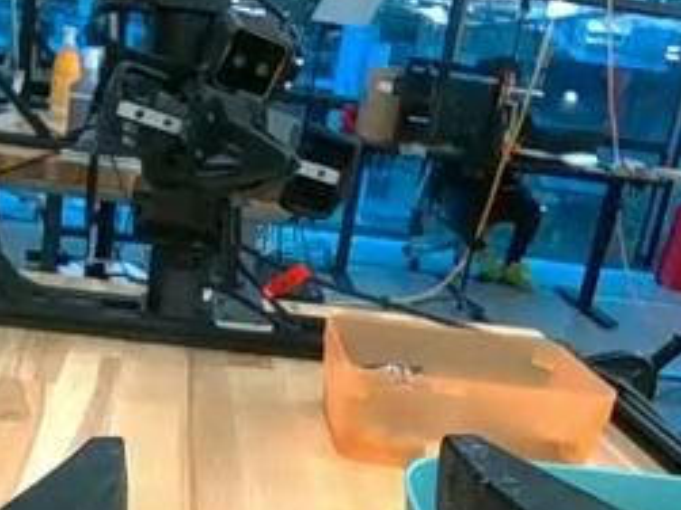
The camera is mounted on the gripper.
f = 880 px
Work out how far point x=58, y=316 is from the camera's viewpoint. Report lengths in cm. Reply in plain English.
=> Point x=58, y=316 lies at roughly 73 cm from the camera.
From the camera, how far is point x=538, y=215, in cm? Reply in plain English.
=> Point x=538, y=215 appears at a camera distance of 467 cm.
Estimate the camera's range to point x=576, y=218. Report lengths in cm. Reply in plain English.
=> The range from the camera to point x=576, y=218 is 492 cm.
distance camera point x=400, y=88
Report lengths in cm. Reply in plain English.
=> The range from the camera to point x=400, y=88 is 422 cm.
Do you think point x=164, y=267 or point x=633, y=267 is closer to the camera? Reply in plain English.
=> Looking at point x=164, y=267 and point x=633, y=267, the camera sits closer to point x=164, y=267.
